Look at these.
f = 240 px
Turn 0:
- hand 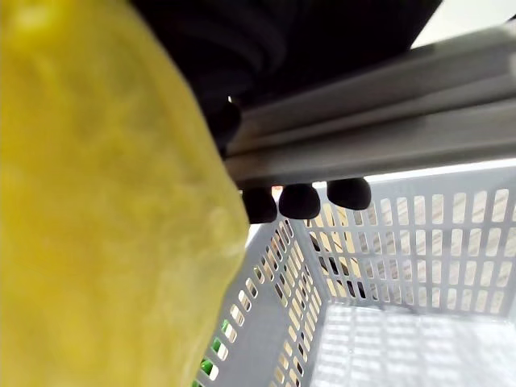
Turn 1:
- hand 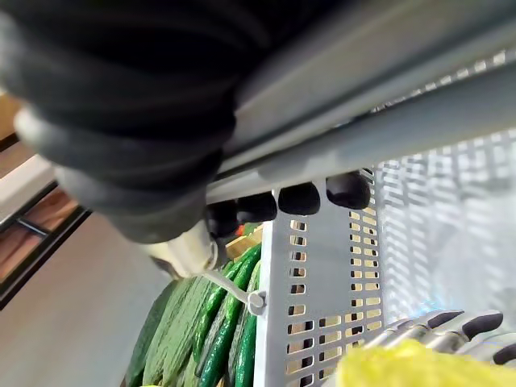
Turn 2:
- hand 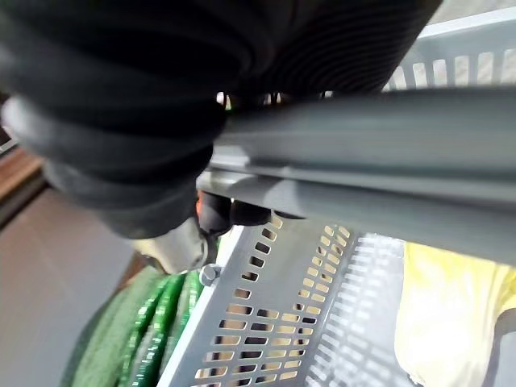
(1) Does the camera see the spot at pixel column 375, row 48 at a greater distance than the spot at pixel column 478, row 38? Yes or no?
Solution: No.
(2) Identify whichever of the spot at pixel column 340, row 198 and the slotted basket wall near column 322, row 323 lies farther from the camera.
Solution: The slotted basket wall near column 322, row 323.
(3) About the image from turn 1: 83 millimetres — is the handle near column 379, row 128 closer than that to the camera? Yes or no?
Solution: Yes.
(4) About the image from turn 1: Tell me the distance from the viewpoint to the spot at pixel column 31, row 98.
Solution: About 44 millimetres.
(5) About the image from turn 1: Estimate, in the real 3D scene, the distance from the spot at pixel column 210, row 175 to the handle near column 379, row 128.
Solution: About 40 millimetres.
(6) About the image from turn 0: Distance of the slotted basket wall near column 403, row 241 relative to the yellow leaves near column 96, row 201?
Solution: About 266 millimetres.
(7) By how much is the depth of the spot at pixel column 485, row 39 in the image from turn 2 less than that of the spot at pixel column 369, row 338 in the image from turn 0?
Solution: 142 millimetres.
